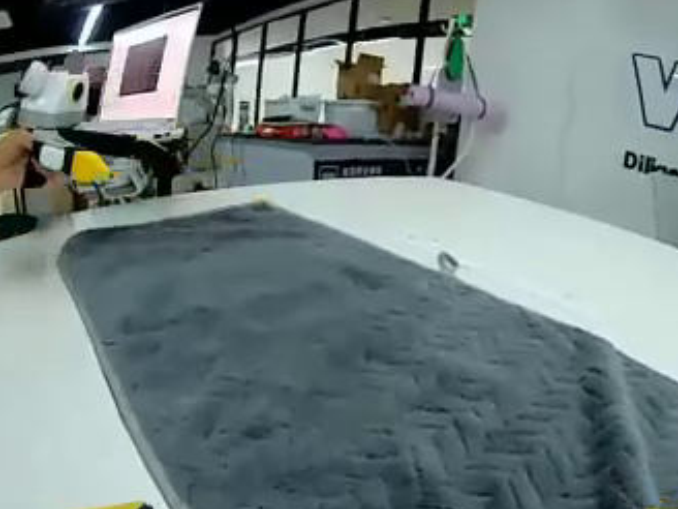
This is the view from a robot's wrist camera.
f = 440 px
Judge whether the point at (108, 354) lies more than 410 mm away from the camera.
no

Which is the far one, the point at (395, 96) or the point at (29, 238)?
The point at (395, 96) is the more distant one.

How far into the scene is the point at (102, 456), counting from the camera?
Roughly 188 mm from the viewpoint.

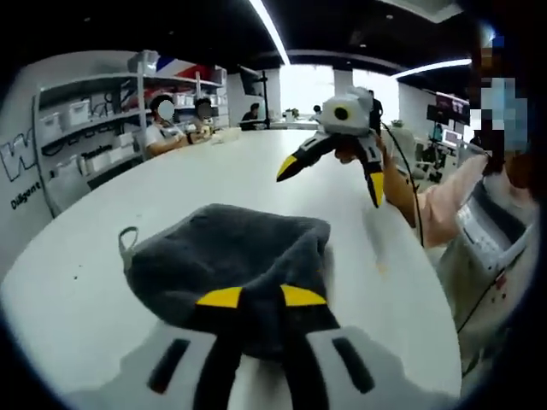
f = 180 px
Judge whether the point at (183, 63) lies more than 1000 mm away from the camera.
yes

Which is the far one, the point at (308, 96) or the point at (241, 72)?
The point at (308, 96) is the more distant one.

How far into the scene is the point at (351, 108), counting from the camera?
Roughly 224 mm from the viewpoint.

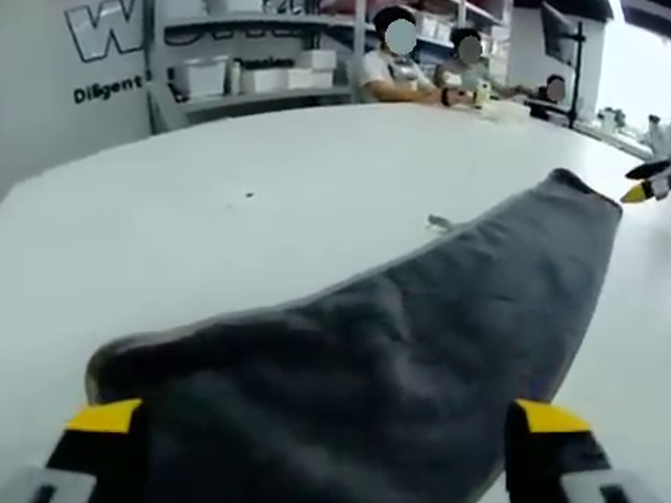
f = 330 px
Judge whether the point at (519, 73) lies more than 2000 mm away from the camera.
yes

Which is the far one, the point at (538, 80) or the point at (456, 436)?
The point at (538, 80) is the more distant one.

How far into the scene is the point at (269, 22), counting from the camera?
Roughly 2231 mm from the viewpoint.

